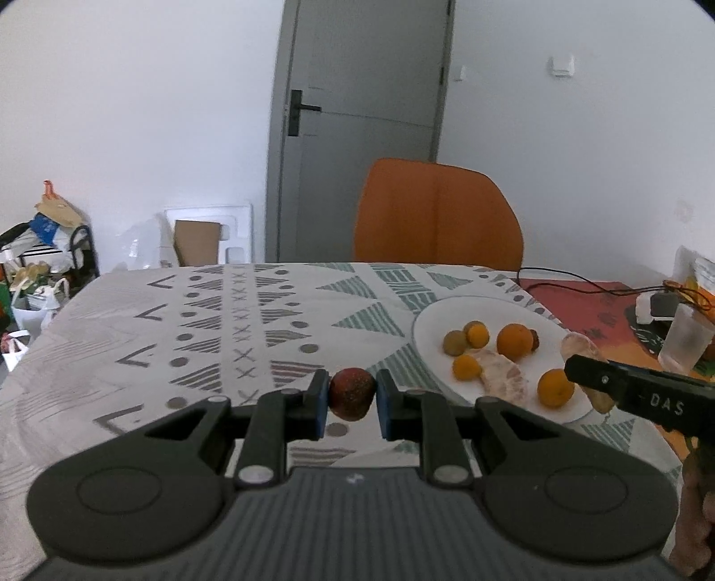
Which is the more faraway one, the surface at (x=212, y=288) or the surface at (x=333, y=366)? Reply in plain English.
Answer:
That's the surface at (x=212, y=288).
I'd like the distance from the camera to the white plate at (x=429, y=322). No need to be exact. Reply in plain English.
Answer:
It's about 344 millimetres away.
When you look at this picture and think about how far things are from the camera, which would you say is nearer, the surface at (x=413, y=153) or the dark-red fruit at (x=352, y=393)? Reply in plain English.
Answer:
The dark-red fruit at (x=352, y=393) is nearer.
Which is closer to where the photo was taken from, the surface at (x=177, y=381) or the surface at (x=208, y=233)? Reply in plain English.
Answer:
The surface at (x=177, y=381) is nearer.
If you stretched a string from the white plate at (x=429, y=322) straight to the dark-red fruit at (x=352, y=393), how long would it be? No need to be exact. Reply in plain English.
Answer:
~229 millimetres
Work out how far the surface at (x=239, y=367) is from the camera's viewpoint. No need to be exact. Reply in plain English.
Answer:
That's 289 millimetres.
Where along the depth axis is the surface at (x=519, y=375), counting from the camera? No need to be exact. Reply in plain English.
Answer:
Roughly 288 millimetres from the viewpoint.
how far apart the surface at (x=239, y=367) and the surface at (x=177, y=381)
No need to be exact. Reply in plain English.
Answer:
roughly 61 millimetres
